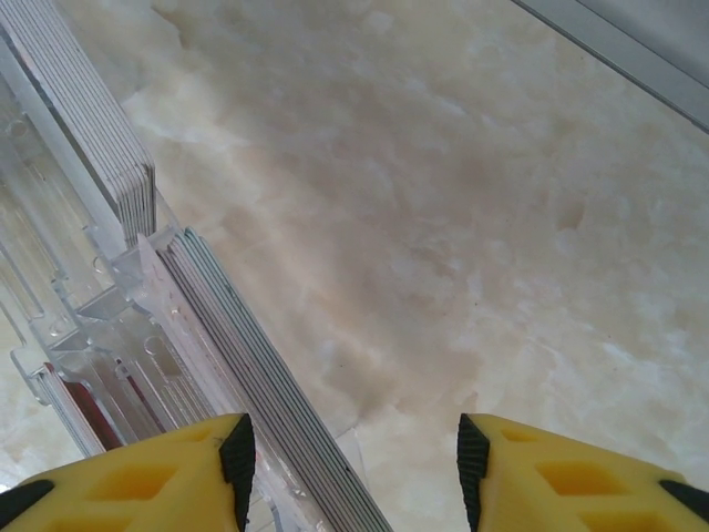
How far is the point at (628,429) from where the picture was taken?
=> around 0.22 meters
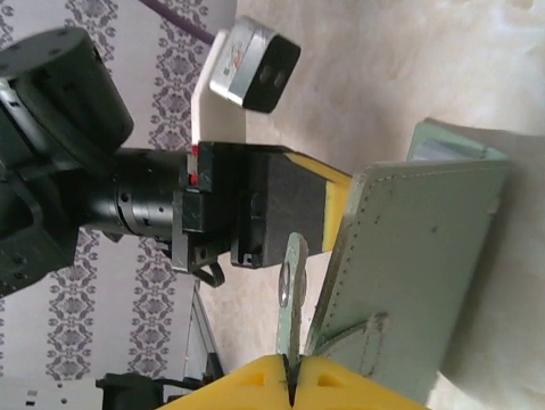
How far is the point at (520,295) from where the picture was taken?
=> around 0.15 meters
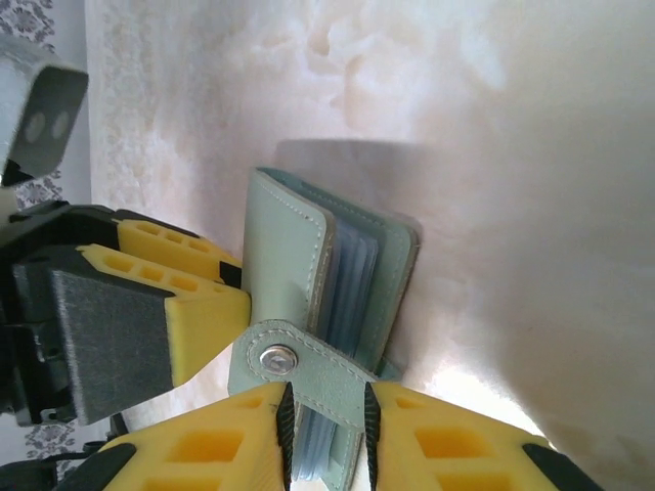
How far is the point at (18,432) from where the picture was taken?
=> around 0.66 meters
